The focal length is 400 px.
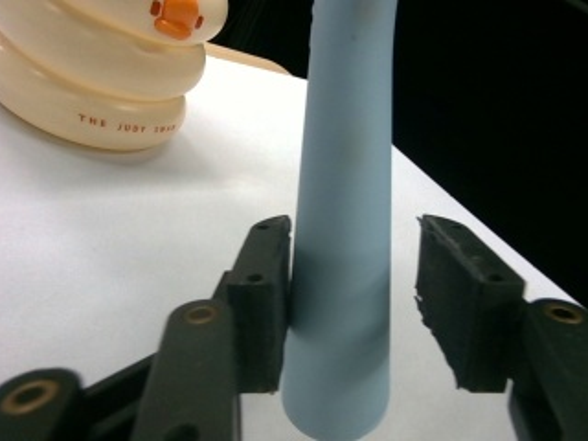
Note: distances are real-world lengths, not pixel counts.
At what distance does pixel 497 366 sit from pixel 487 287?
0.059 ft

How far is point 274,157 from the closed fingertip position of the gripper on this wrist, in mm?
226

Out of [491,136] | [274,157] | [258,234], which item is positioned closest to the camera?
[258,234]

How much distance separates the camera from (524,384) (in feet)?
0.22

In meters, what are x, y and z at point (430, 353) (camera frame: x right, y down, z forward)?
(0.083, 0.081, 0.235)

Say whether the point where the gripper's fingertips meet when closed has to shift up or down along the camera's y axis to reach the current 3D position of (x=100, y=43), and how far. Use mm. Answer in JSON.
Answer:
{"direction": "up", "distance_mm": 86}

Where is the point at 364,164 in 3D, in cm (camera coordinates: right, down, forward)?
(1.7, -1.3, 9.3)

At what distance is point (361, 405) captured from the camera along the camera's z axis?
96 mm

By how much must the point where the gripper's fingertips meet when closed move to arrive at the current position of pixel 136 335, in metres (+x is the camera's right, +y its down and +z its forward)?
(-0.077, 0.036, 0.043)

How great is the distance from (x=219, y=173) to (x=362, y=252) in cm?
19.0

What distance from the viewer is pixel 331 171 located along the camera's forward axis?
0.09 meters

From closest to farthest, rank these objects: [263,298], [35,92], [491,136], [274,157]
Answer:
1. [263,298]
2. [35,92]
3. [274,157]
4. [491,136]

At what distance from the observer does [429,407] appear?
201 millimetres

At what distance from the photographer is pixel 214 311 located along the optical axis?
2.75 inches

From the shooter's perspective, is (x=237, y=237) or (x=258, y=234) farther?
(x=237, y=237)

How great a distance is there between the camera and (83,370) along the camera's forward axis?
0.451 ft

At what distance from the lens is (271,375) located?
8.0 cm

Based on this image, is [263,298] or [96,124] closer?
[263,298]

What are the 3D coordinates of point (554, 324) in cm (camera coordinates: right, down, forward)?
(4.4, 1.7, 6.3)

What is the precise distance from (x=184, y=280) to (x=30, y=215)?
0.07 m

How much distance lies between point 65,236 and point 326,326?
0.13 meters

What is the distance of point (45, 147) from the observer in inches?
8.12

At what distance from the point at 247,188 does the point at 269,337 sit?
20.2 cm

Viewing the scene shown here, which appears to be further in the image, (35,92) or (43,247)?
(35,92)

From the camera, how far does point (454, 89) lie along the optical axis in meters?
0.78

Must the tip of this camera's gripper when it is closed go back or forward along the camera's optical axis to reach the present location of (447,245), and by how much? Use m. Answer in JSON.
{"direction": "back", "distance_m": 0.025}

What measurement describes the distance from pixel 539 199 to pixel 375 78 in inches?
32.39
